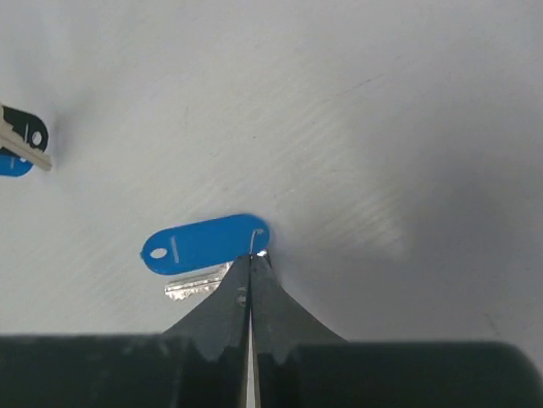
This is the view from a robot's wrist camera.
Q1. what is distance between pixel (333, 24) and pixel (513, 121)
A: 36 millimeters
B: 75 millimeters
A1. B

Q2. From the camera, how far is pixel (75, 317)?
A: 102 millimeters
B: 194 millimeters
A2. B

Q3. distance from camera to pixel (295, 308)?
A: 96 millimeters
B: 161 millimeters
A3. A

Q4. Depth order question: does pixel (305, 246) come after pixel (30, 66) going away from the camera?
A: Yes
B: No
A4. B

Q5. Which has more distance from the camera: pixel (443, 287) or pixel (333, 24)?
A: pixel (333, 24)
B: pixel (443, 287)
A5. A

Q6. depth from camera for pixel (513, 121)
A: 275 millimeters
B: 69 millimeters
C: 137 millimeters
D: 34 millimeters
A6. C

